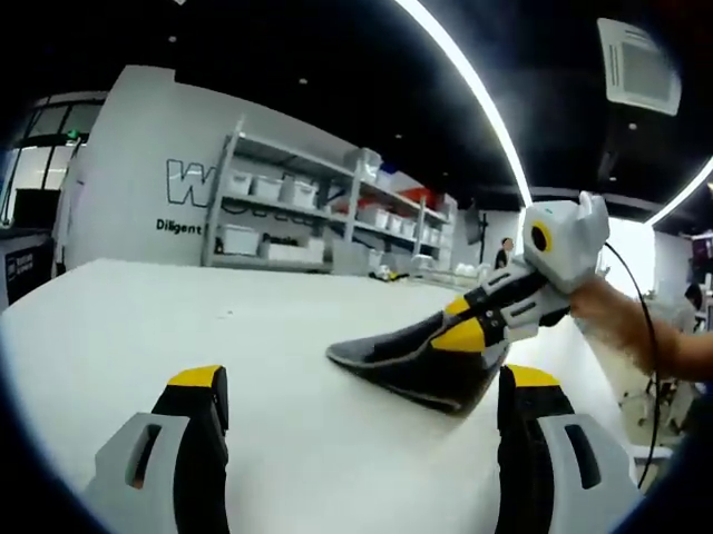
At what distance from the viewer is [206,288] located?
19.54 inches

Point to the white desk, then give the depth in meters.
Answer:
[167, 323], 0.249 meters

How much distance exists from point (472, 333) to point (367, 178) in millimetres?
3003

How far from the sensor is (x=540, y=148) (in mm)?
2615

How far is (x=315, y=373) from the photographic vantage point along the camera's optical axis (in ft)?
0.763

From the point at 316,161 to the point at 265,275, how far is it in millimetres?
1856

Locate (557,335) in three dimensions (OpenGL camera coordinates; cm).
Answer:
(51.9, -18.4, -44.6)

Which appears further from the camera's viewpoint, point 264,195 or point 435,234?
point 435,234

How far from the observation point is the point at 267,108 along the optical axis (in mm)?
2386

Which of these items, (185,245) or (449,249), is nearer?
(185,245)

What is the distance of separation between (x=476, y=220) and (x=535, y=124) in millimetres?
1932

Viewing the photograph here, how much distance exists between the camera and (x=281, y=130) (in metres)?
2.582

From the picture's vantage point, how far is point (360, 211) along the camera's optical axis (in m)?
3.387

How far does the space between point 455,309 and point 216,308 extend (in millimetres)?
391

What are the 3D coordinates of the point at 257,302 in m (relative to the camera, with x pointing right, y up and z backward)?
(-0.226, -0.079, -0.480)

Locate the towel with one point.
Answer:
(418, 358)

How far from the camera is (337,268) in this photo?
2293 millimetres

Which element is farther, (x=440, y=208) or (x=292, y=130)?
(x=440, y=208)

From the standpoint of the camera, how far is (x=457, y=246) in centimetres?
571.7
